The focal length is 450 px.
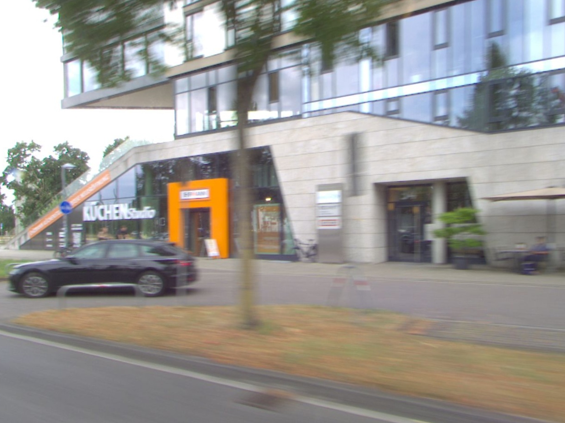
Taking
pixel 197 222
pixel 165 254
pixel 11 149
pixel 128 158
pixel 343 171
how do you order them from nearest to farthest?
pixel 165 254 < pixel 343 171 < pixel 197 222 < pixel 128 158 < pixel 11 149

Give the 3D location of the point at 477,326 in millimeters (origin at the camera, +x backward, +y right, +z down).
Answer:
(-7718, 3420, 1935)

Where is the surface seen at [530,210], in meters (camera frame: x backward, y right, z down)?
(-16.11, 8.97, -0.03)

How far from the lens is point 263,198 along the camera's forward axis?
37.5 m

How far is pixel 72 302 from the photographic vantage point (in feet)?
35.3

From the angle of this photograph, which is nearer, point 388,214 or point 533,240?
point 533,240

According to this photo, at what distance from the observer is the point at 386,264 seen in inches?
770

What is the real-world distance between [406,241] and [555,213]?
8.63 m

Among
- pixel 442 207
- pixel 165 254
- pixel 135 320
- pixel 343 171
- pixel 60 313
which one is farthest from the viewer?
pixel 343 171

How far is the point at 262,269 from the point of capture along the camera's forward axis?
1869 centimetres

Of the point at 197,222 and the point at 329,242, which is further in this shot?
the point at 197,222

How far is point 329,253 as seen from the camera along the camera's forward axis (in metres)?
19.8

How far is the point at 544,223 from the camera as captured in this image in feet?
51.9

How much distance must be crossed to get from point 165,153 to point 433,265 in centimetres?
1642

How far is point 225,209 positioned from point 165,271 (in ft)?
40.0

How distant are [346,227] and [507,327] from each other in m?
12.6

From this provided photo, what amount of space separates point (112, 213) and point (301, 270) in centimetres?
1648

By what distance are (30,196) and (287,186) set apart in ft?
225

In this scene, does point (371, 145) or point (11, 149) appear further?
point (11, 149)

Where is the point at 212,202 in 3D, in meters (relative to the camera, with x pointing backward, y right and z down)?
(-24.16, -3.72, -0.46)

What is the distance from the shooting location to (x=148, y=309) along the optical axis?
8895mm

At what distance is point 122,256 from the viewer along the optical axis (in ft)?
42.1

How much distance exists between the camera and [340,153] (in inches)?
805
